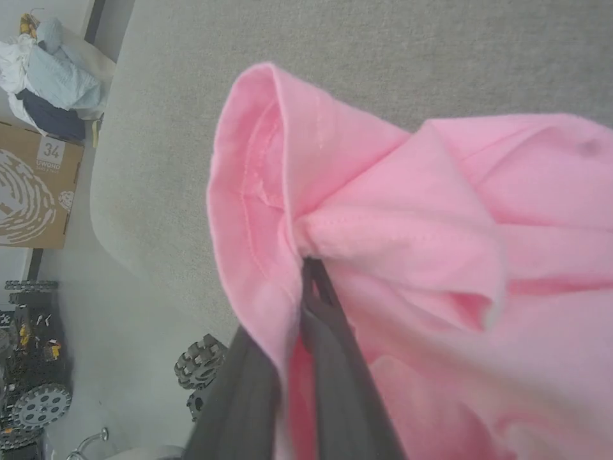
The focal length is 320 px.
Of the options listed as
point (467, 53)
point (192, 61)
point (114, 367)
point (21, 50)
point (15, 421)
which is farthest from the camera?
point (15, 421)

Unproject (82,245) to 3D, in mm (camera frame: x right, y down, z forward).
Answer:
(-1118, 79, 1474)

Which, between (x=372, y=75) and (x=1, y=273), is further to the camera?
(x=1, y=273)

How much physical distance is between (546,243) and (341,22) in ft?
0.554

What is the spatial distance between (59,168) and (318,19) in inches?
65.85

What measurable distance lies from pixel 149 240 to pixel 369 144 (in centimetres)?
27.3

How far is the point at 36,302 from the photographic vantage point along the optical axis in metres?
1.817

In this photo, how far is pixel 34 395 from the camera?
5.374 feet

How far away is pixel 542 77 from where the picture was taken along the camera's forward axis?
0.450ft

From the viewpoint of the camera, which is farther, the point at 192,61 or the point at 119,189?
the point at 119,189

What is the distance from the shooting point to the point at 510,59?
144 mm

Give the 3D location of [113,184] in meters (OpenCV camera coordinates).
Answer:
(-0.251, -0.060, 0.389)

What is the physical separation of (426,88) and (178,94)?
24.7 cm

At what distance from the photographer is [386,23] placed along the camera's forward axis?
0.179m

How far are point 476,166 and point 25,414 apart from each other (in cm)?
247.9

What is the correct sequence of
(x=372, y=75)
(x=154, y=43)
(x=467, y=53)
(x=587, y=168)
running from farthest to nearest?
(x=154, y=43) > (x=372, y=75) > (x=467, y=53) > (x=587, y=168)

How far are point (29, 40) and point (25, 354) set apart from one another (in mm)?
1856

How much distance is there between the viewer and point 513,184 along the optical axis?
126 mm

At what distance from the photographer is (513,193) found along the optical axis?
0.413ft

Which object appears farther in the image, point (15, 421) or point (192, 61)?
point (15, 421)

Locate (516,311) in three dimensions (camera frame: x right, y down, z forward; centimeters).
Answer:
(7.7, 3.0, 12.0)

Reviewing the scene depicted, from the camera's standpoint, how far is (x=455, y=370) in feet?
0.393

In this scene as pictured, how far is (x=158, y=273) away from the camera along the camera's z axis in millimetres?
301
